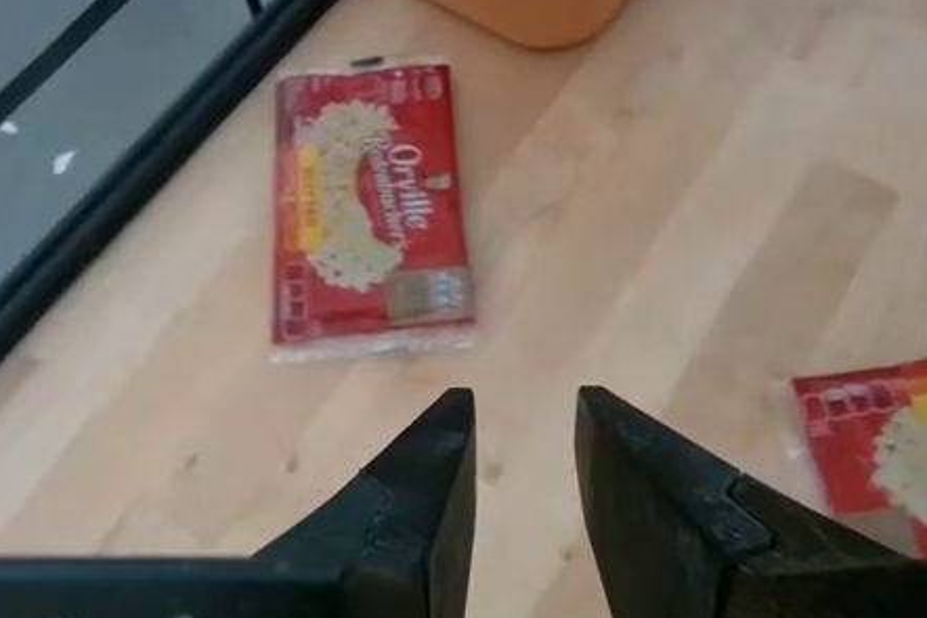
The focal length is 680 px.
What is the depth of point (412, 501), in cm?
6.7
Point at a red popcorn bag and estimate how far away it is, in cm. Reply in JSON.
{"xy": [374, 296], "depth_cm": 34.7}
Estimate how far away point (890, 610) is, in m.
0.04
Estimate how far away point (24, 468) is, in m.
0.34
